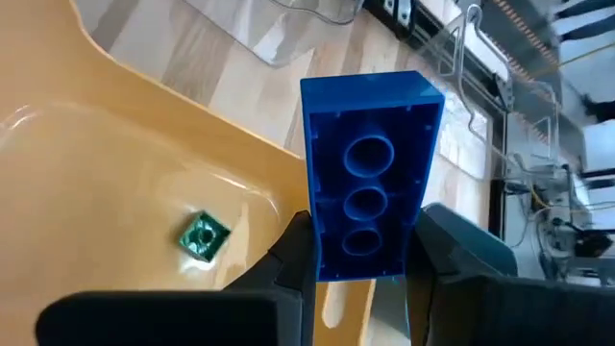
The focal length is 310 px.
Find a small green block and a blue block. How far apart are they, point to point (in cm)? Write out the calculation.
Small green block: at (206, 234), depth: about 26.4 cm
Blue block: at (372, 113), depth: about 7.3 cm
Difference across the image: about 12.2 cm
Depth difference = 26.4 - 7.3 = 19.1 cm
Total distance = sqrt(difference across the image^2 + depth difference^2) = sqrt(12.2^2 + 19.1^2) = 22.7 cm
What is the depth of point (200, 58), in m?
0.307
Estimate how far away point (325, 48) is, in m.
0.401
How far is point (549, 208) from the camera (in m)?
2.584
